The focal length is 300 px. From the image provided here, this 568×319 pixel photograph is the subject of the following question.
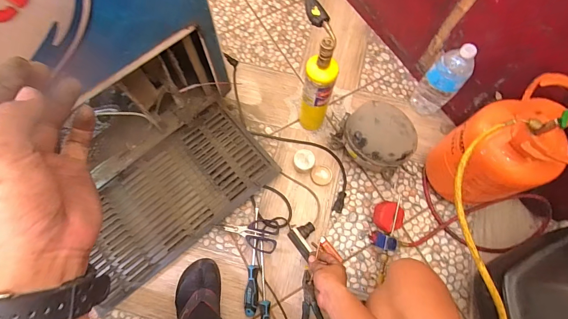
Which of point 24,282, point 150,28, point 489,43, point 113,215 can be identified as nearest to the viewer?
point 24,282

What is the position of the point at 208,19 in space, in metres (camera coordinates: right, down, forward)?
(-0.144, -0.268, 0.564)

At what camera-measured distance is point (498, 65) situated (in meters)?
0.678

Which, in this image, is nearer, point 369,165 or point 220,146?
point 369,165

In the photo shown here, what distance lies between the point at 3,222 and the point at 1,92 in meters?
0.105

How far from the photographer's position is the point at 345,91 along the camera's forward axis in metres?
0.917

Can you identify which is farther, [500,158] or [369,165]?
[369,165]

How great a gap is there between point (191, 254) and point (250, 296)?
7.25 inches

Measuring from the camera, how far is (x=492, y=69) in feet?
2.280

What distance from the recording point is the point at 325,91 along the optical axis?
0.677 metres

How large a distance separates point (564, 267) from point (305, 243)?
0.499 metres

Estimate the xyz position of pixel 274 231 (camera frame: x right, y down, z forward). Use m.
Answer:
(-0.025, 0.186, 0.758)

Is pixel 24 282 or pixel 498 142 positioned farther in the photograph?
pixel 498 142

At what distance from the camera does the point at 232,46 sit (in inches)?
38.02

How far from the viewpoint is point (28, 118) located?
198 millimetres

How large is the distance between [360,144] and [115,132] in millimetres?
607

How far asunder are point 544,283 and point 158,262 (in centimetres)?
81.3

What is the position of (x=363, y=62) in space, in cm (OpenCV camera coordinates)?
(25.7, -31.4, 95.2)

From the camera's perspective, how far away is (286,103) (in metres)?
0.899

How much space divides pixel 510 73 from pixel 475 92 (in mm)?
104

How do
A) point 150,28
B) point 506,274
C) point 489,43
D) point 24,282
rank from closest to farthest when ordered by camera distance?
point 24,282 < point 150,28 < point 506,274 < point 489,43

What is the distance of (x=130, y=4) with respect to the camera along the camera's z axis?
434 millimetres

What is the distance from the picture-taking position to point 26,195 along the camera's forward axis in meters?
0.173
